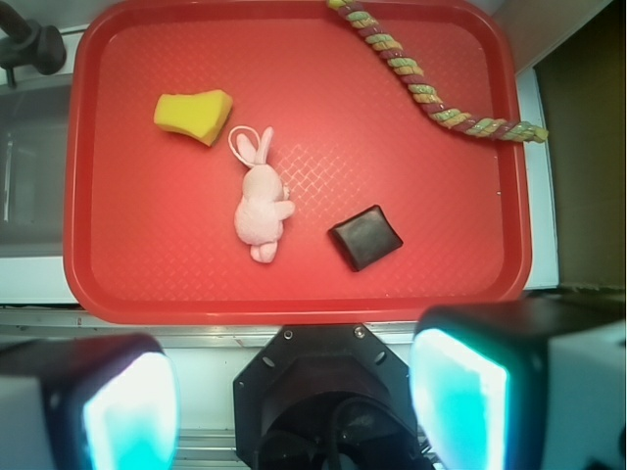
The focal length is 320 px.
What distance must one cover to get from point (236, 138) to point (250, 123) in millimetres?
19

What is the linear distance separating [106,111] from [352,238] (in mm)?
250

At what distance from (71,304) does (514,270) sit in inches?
15.75

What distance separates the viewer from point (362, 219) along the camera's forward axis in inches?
10.53

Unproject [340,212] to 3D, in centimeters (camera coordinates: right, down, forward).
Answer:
(3.7, -2.3, 28.3)

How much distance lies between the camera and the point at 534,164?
29.6cm

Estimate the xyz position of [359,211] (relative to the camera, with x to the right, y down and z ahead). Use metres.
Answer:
(0.054, -0.025, 0.284)

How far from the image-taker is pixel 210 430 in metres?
0.273

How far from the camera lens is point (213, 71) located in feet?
0.948

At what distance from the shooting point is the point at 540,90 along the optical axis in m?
0.300

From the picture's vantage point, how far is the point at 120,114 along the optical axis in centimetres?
28.5

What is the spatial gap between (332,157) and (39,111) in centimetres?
29.3

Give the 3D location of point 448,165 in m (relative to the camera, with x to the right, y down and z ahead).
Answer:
(0.137, -0.067, 0.289)

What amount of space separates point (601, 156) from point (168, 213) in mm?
375

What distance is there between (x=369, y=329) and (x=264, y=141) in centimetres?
17.7

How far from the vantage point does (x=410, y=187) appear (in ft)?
0.941

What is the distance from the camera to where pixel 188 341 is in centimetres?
27.8

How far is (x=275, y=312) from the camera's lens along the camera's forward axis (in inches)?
10.47
